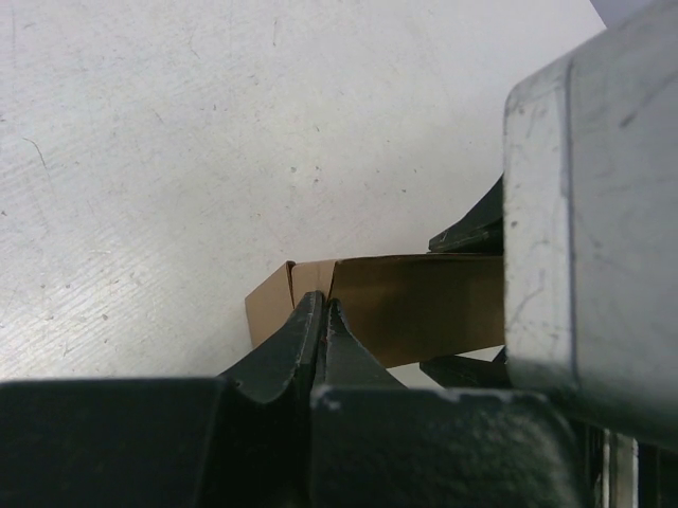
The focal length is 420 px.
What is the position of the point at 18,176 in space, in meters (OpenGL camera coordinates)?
(-0.170, 0.044, -0.220)

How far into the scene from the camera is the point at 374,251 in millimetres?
298

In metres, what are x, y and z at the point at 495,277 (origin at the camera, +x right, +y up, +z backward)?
(0.075, -0.009, -0.196)

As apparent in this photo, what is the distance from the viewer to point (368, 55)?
328 millimetres

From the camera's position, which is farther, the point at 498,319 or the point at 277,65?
the point at 277,65

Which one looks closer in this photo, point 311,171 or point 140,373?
point 140,373

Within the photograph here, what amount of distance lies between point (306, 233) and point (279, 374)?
204mm

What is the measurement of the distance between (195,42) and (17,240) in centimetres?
16.3

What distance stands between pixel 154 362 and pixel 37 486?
221 mm

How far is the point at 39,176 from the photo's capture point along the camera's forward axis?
224 millimetres

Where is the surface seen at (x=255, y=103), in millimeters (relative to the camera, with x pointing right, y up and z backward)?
(-55, 106, -283)

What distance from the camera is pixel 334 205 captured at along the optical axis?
0.957 feet

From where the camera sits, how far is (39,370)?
0.685 ft

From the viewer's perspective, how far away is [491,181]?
354 millimetres

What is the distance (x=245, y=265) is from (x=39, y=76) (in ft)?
0.514

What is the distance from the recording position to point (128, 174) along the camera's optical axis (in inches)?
9.55

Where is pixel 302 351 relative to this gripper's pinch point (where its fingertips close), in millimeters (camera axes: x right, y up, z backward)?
(-3, -4, 57)

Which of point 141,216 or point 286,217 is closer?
point 141,216

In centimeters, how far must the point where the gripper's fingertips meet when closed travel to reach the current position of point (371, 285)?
2.8

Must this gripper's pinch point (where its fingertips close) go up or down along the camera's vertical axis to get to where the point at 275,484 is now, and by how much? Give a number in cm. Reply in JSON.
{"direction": "down", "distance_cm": 1.7}

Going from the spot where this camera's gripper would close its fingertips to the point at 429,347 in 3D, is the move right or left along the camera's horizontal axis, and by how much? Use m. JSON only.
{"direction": "right", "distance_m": 0.047}

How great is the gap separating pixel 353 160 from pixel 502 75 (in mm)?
191

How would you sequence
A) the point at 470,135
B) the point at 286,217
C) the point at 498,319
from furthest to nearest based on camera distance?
the point at 470,135 → the point at 286,217 → the point at 498,319

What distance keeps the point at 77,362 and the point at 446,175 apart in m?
0.283

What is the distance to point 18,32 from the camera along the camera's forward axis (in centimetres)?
23.3

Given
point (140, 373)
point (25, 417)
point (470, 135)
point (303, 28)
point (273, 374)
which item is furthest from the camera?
point (470, 135)

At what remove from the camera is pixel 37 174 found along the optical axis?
224mm
